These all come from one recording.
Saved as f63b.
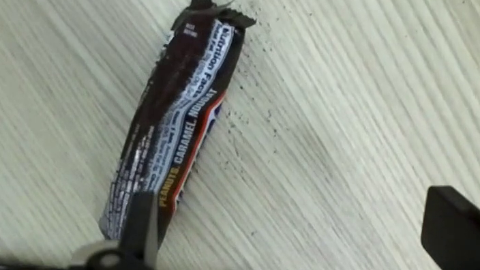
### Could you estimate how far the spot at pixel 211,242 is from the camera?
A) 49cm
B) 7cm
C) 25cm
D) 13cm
C)

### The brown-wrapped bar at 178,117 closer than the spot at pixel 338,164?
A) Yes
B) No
A)

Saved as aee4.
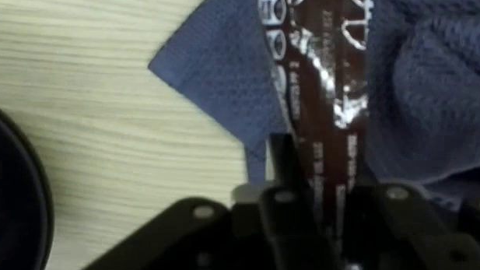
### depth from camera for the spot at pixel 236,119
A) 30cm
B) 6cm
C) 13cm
A)

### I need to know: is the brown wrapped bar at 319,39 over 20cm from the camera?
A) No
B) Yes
A)

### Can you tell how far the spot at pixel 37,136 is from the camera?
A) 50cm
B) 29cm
B)

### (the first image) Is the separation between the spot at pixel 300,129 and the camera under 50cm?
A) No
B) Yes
B)

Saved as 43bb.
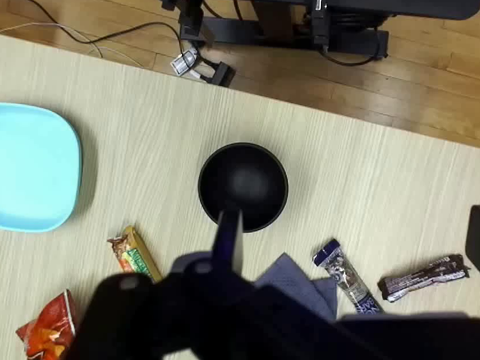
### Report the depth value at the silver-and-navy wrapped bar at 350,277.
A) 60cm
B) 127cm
A)

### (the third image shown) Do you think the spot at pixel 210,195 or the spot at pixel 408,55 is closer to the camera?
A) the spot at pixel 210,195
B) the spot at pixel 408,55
A)

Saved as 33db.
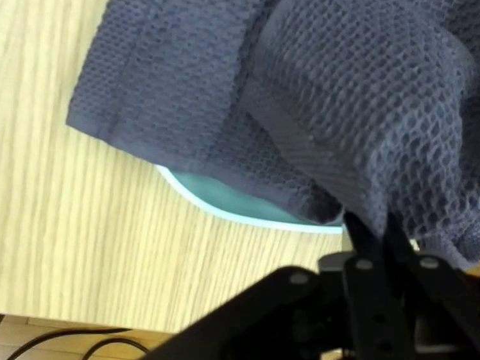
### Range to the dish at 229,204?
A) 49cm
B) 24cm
B)

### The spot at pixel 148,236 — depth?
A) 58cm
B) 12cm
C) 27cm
C)

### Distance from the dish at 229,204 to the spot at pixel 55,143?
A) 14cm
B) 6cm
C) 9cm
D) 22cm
C)

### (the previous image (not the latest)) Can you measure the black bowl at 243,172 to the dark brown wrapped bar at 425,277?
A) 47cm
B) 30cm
B)

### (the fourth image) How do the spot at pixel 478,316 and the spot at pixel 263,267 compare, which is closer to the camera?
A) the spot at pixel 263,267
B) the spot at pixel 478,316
B)

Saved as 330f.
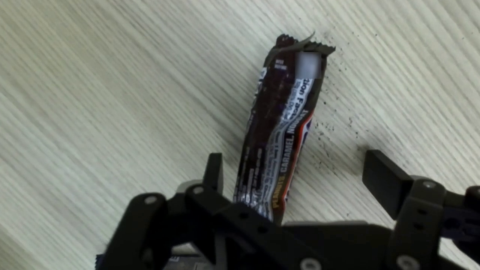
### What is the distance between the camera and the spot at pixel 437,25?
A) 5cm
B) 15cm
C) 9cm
B)

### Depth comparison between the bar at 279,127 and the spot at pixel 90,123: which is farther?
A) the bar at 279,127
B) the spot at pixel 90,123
B)

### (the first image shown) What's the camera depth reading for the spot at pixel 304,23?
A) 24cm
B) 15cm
A)

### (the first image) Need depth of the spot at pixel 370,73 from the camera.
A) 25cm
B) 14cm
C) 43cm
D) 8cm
A)

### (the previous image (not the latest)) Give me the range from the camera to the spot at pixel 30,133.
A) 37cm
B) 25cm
B)

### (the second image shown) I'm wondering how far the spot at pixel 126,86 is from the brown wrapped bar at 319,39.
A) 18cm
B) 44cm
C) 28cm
A)

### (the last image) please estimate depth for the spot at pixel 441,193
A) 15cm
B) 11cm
B)

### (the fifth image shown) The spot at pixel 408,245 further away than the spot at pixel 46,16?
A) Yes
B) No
B)

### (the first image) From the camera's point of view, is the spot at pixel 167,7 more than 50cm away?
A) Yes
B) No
B)

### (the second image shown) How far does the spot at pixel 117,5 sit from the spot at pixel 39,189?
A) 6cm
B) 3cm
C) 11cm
C)

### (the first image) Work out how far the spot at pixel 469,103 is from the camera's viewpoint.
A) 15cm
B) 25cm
B)

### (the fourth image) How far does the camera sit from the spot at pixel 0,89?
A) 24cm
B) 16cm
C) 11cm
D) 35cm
A)

